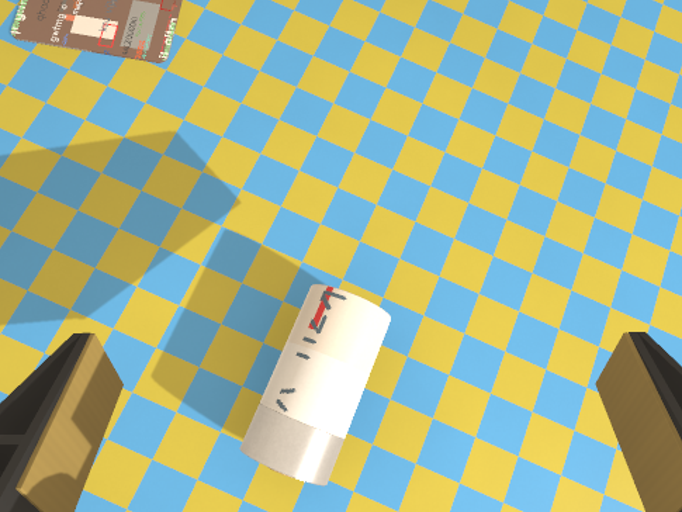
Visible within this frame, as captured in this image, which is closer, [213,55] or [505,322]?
[505,322]

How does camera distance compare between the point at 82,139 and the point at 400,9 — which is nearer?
the point at 82,139

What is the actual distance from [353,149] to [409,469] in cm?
10.8

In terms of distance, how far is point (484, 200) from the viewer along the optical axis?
0.179 metres

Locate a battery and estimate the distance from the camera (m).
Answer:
(317, 384), 0.133 m

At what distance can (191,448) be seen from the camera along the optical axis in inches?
5.94

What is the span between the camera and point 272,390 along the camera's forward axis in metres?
0.137

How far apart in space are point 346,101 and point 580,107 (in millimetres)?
89

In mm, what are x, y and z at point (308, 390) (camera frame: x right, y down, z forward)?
(-8, 35, 132)

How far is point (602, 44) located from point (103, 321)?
0.685 feet

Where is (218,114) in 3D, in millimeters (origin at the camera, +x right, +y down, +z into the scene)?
(-43, -49, 182)

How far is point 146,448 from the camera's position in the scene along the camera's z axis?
0.150m

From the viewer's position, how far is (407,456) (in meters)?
0.154

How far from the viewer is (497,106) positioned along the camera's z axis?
0.623 ft

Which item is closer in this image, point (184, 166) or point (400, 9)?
point (184, 166)

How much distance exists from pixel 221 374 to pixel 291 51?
0.387 ft

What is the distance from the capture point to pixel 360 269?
0.169 m

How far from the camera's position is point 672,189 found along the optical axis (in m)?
0.185
